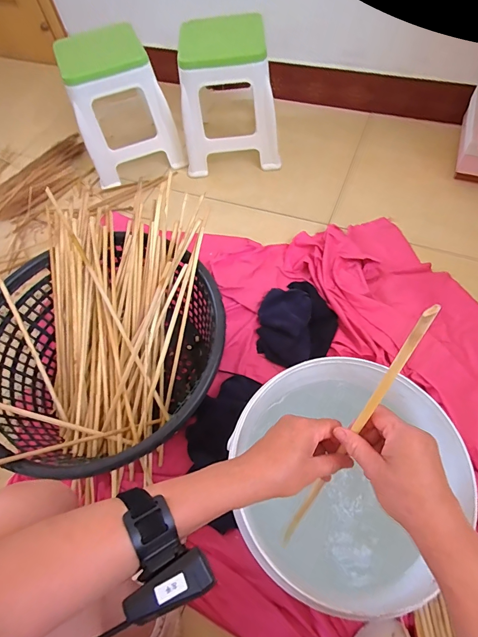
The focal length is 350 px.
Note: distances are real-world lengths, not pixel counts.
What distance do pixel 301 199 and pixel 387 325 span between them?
1.734 feet

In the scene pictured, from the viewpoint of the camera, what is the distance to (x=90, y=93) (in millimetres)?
969

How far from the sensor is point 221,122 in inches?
51.02

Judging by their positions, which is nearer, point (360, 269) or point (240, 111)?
point (360, 269)

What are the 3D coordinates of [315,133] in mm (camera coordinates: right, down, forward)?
(274, -656, 1253)

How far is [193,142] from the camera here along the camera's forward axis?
110.4 cm

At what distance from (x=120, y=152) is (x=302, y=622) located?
1291mm

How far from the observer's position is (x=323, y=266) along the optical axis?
922mm

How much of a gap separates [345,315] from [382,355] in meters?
0.128

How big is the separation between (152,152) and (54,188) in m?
0.351

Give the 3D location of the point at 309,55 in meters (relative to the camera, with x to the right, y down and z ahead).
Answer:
(0.287, -1.066, 1.438)

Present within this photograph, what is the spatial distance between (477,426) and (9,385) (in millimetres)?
958

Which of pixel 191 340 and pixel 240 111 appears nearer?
pixel 191 340

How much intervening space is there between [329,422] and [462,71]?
1.305m

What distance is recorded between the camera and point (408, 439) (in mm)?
304

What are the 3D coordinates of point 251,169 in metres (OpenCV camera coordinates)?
(0.043, -0.510, 1.207)

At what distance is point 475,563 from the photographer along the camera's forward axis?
0.828 ft

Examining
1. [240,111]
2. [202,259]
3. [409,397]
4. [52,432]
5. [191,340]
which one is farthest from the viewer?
[240,111]

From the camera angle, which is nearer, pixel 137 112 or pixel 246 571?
pixel 246 571

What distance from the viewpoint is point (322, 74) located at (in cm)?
135.3

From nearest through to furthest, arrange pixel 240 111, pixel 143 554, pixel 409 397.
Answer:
pixel 143 554, pixel 409 397, pixel 240 111

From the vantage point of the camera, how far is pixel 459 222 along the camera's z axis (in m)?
1.061

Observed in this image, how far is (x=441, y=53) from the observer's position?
1116mm
